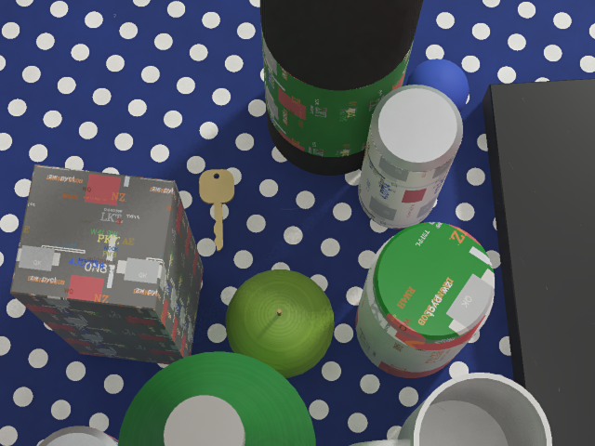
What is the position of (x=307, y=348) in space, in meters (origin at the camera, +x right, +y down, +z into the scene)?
(0.006, 0.077, 0.695)

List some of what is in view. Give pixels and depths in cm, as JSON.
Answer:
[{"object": "key", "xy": [217, 197], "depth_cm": 77.2}, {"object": "can", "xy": [408, 154], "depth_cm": 64.4}]

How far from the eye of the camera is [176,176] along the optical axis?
0.780 m

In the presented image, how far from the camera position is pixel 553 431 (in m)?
0.704

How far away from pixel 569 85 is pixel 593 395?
20.8 cm

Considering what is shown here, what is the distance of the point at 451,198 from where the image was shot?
77.7 cm

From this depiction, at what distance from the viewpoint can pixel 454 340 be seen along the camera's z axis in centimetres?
62.6

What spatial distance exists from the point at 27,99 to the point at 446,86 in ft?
0.953

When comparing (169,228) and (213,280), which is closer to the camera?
(169,228)

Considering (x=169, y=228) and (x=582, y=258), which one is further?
(x=582, y=258)

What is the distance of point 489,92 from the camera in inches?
30.20

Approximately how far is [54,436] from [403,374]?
0.233 meters

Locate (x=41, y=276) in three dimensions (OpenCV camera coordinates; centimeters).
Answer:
(-12.6, 2.6, 56.0)

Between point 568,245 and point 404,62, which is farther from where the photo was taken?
point 568,245

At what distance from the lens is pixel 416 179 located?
0.660 metres

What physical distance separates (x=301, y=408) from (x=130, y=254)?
123 mm

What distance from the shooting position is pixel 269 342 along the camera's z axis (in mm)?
689

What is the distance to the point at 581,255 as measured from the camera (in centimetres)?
73.4
